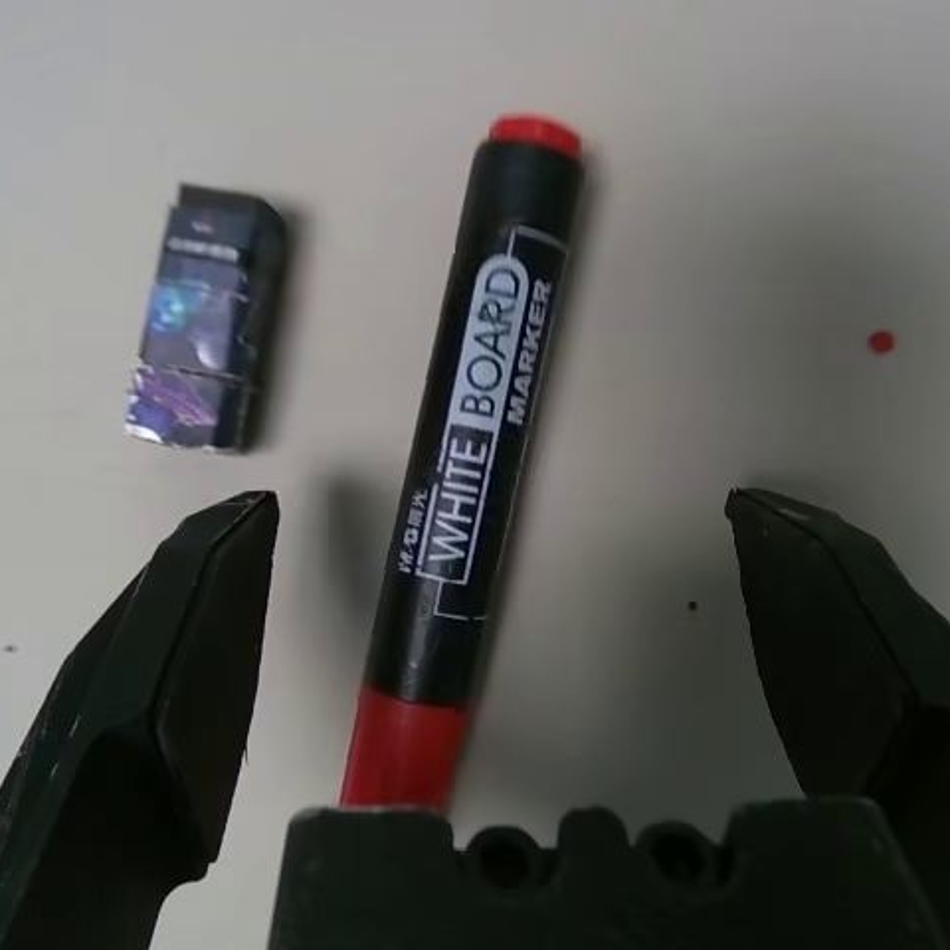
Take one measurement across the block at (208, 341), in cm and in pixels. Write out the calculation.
Actual span ≈ 4.2 cm
Opposite edges: (185, 446), (241, 195)
Span in pixels = sqrt((241 - 185)^2 + (446 - 195)^2) = 257 px
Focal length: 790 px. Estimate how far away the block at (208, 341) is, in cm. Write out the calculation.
Distance from the camera = focal length * actual span / span in pixels = 790 * 4.2 / 257 = 12.9 cm
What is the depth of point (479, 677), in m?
0.13
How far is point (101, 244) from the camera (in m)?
0.14
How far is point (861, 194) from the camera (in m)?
0.13
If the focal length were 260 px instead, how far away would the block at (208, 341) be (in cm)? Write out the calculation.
Distance from the camera = focal length * actual span / span in pixels = 260 * 4.2 / 257 = 4.2 cm
